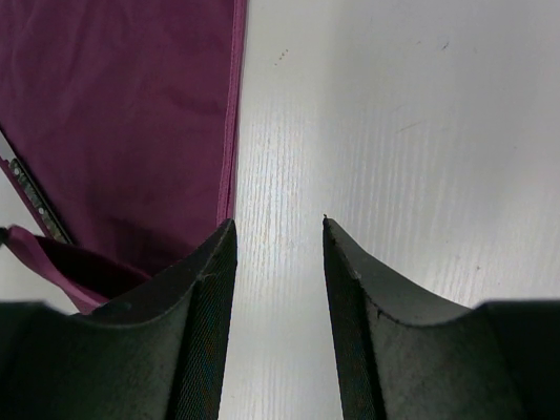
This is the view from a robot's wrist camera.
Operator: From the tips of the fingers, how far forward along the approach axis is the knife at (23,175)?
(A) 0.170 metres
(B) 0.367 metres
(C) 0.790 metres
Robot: A
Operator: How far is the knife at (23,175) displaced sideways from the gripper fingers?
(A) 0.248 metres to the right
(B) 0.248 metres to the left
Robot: B
